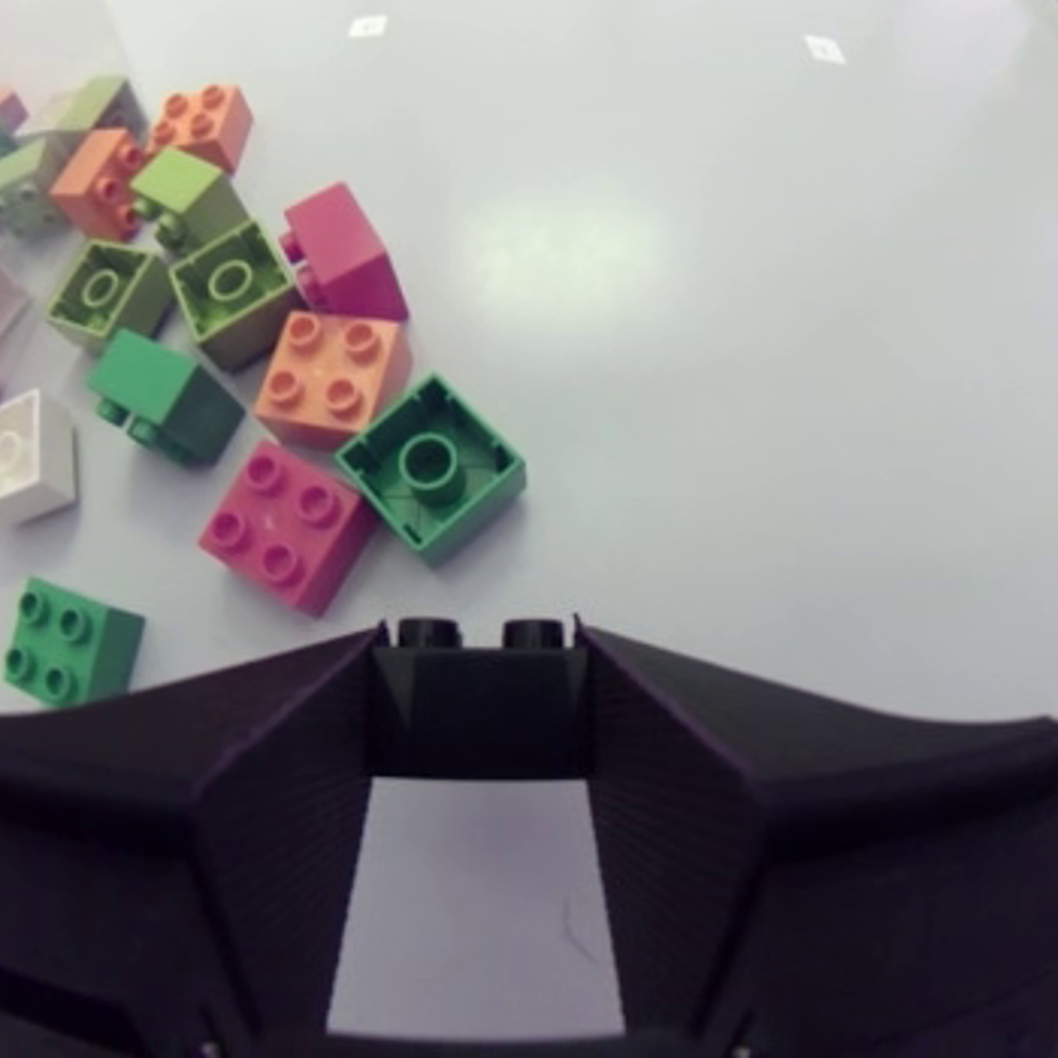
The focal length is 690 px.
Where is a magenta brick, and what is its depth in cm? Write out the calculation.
Pixel: (288, 530)
Edges: (256, 583), (324, 473)
Size in the image = √((324 - 256)² + (583 - 473)²) = 129 px
Actual size ≈ 3.0 cm
Distance = focal length · actual size / size in the image = 690 · 3.0 / 129 = 16.0 cm
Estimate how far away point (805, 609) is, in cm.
15.5
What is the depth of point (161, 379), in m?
0.160
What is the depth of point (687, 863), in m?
0.052
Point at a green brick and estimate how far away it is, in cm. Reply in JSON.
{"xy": [74, 642], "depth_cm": 15.0}
